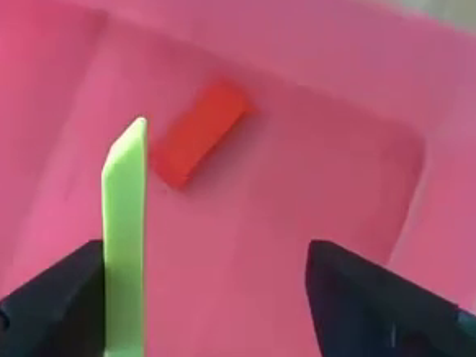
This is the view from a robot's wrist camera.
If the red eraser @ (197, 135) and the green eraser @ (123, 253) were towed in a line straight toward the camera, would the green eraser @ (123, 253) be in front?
Yes
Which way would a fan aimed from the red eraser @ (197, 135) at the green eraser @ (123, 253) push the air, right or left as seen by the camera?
Left
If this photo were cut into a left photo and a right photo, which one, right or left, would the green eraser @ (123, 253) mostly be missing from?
Right
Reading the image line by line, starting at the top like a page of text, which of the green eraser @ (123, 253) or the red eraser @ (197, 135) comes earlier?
The red eraser
